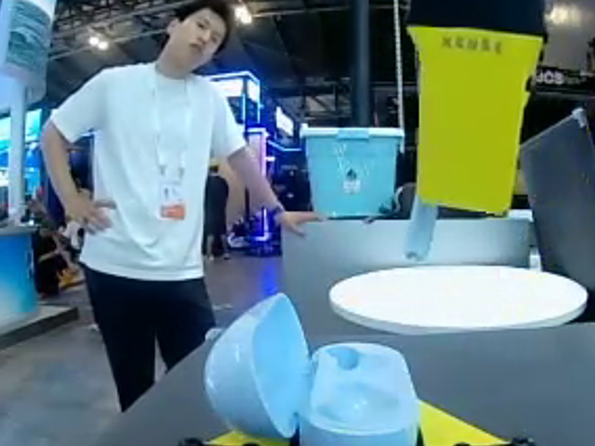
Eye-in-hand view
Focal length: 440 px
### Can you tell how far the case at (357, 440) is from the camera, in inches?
3.0 inches.

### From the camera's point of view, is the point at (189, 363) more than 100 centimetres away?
Nope

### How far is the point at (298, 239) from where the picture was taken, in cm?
It's 148.1 centimetres away.

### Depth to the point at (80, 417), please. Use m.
Approximately 1.622 metres.

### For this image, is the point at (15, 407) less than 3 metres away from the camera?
Yep

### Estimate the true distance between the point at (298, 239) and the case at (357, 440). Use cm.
The distance is about 140.3 centimetres.

